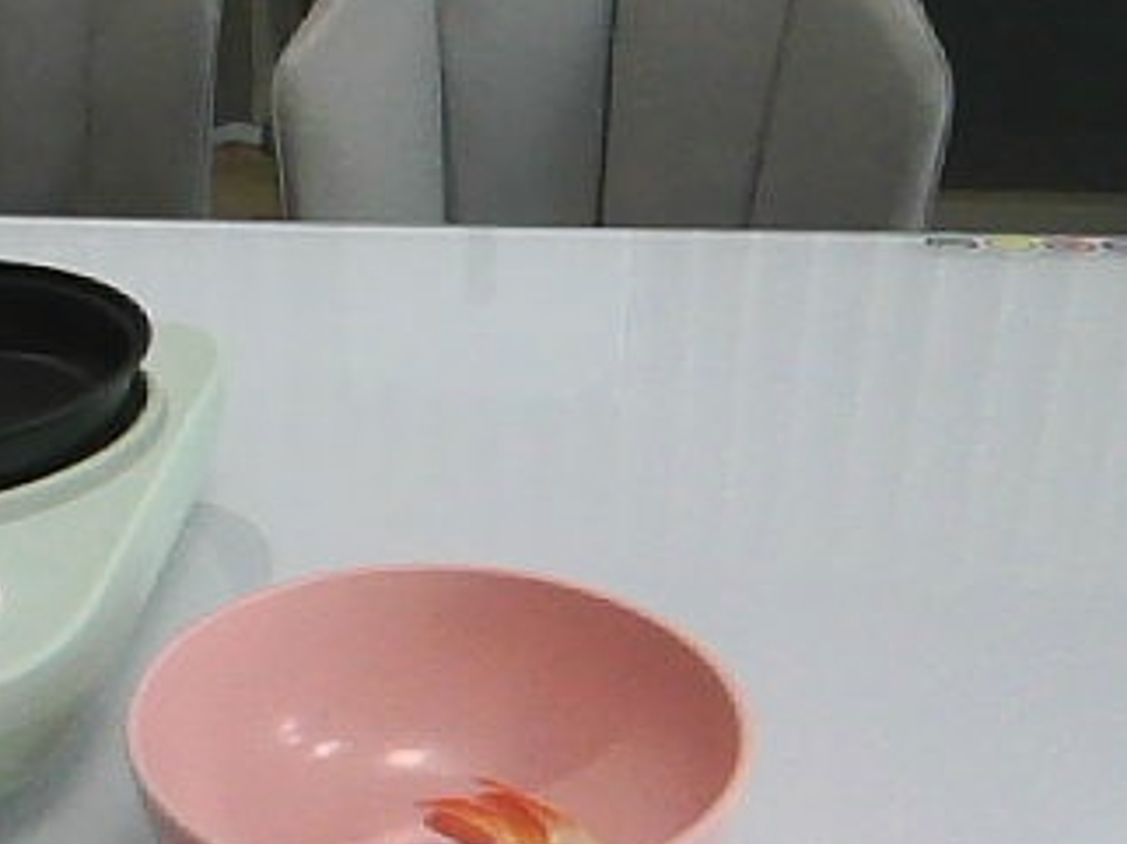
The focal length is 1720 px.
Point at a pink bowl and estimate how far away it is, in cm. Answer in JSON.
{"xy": [323, 705], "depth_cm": 41.9}
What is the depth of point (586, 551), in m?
0.566
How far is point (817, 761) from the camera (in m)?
0.453
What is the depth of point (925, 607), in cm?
52.8
